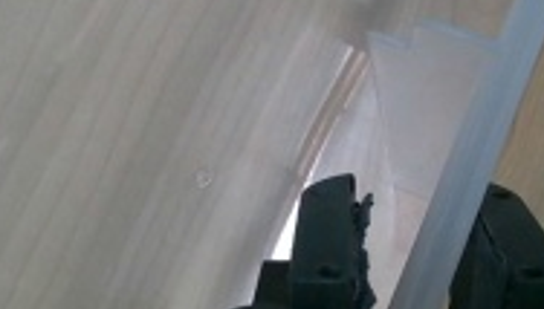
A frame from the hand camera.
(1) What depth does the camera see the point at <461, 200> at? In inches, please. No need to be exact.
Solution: Depth: 3 inches.
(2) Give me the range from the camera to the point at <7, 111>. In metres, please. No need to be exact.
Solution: 0.21 metres or so.
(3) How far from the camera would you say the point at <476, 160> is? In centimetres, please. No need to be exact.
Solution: About 8 centimetres from the camera.
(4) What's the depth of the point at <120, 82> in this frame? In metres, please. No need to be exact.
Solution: Looks like 0.21 metres.
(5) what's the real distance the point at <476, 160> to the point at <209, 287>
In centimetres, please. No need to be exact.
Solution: approx 11 centimetres
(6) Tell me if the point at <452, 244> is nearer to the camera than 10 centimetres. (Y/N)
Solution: Y.
